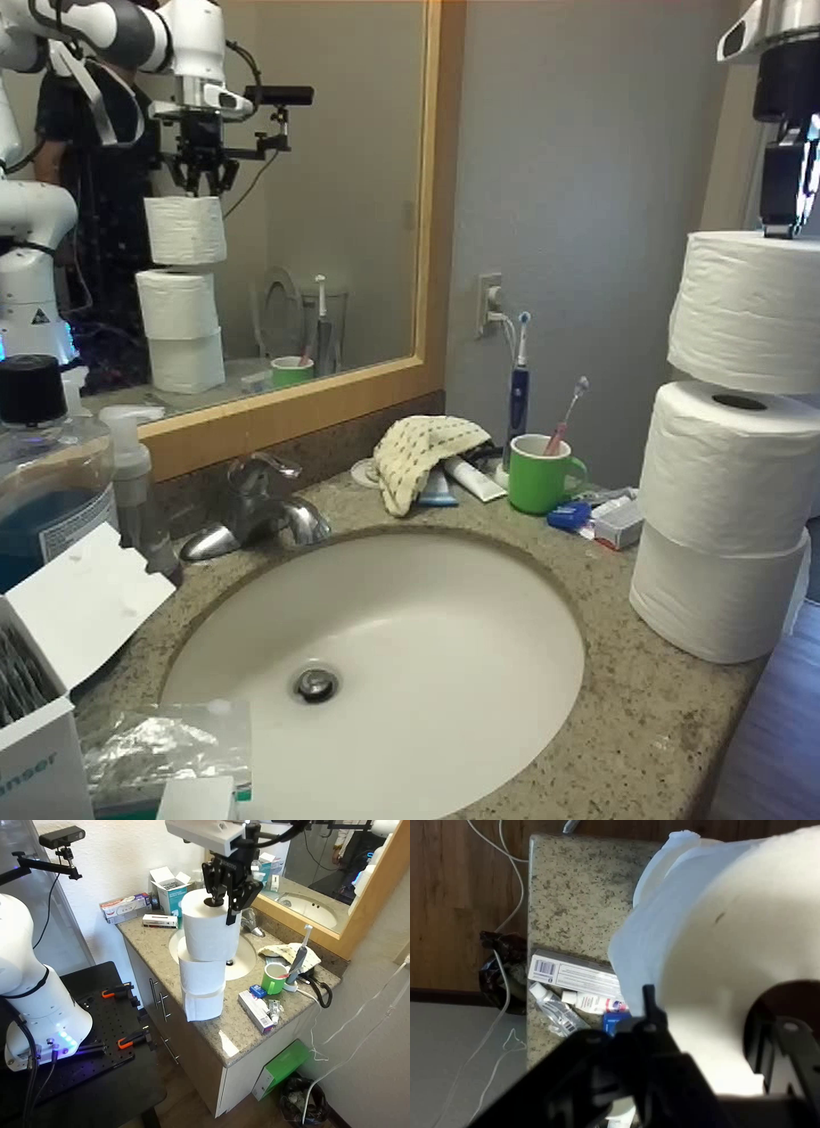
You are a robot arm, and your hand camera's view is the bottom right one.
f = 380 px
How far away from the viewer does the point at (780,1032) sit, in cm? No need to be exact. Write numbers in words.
Twelve centimetres
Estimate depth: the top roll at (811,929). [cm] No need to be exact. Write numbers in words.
Fourteen centimetres
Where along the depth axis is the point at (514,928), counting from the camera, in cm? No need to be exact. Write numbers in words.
One hundred thirty-four centimetres
